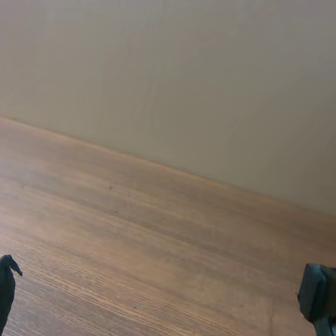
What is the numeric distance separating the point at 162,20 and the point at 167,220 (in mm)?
369

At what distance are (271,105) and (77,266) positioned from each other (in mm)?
435

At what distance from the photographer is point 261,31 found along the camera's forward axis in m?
0.528

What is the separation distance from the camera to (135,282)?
34.3cm

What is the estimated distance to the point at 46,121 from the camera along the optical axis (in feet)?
2.304

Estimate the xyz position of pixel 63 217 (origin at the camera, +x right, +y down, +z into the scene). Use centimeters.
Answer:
(-14.7, 6.9, 42.5)

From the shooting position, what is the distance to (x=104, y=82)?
2.079 ft

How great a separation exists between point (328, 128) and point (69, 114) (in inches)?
21.00

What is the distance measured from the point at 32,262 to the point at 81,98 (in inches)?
16.35

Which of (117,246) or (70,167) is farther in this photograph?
(70,167)

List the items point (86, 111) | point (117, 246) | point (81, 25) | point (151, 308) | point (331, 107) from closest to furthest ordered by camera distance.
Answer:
point (151, 308), point (117, 246), point (331, 107), point (81, 25), point (86, 111)

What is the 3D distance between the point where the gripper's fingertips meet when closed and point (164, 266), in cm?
29.6

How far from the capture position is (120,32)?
59.0 cm

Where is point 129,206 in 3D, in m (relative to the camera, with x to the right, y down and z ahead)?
(-0.062, 0.062, 0.481)

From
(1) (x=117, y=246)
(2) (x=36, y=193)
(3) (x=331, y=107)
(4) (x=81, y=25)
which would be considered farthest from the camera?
(4) (x=81, y=25)

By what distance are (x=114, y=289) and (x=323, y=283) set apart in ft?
0.921

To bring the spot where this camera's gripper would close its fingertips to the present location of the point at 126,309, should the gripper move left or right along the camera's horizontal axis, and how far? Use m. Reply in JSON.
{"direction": "left", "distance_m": 0.041}

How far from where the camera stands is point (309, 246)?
0.484 metres

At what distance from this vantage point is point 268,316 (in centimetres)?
33.8

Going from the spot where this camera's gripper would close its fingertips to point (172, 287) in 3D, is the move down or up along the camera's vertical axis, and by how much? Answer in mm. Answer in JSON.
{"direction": "down", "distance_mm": 103}

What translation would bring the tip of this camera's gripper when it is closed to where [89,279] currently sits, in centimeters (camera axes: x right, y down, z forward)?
(-8.5, 8.9, 23.9)

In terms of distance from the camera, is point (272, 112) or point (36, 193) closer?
point (36, 193)

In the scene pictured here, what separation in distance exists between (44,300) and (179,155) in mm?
411

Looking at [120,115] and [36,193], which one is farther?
[120,115]

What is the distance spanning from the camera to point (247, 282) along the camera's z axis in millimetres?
382

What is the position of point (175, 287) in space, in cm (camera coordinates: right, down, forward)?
(0.8, 13.8, 34.9)

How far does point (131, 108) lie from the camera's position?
638 millimetres
